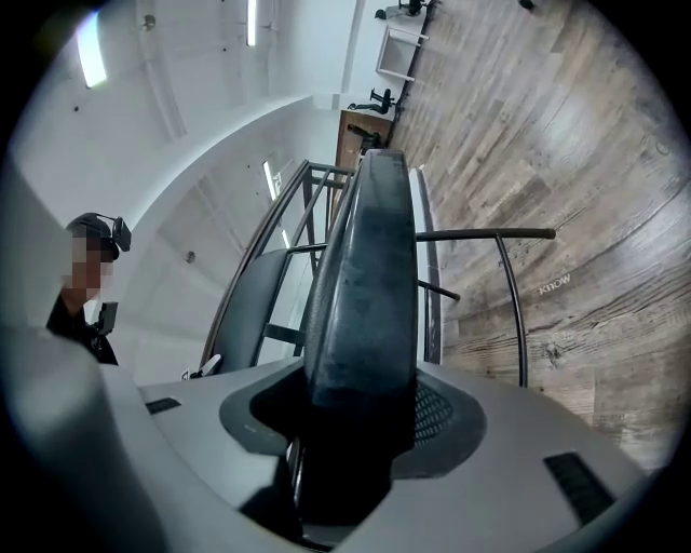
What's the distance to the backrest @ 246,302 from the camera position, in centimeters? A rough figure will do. 44 cm.
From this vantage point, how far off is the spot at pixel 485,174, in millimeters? 506 mm.
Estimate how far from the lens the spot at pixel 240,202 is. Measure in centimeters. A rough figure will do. 350 cm.
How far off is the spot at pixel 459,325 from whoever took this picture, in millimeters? 549 mm.
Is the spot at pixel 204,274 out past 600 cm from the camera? No.
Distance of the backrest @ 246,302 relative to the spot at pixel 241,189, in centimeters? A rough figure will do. 440 cm.
